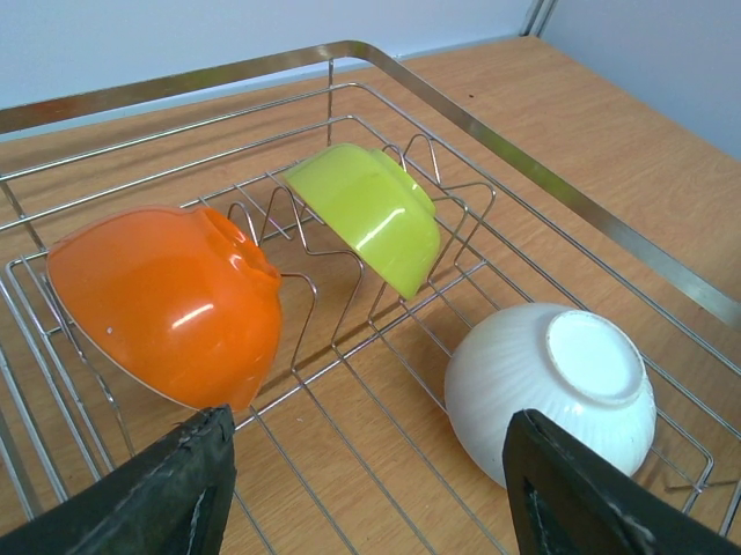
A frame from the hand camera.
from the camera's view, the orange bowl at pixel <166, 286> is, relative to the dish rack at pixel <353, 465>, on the left.
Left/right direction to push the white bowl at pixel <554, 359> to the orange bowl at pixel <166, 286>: left.
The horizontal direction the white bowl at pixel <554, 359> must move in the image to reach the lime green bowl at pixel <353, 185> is left.
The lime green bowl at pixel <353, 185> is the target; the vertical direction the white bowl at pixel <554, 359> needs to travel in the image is up.
